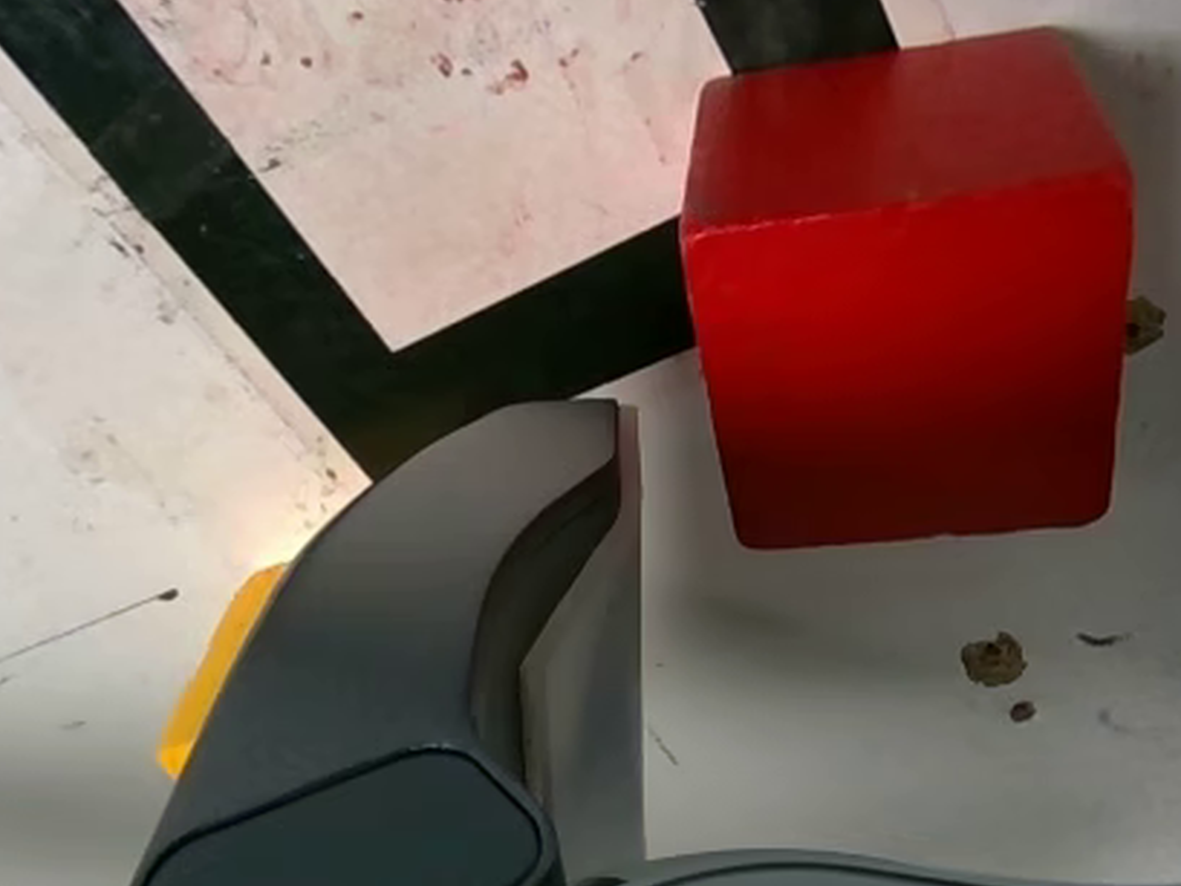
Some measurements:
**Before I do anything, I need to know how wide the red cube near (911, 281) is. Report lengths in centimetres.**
about 3.9 cm

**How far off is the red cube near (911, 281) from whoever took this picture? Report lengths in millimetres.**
about 103 mm

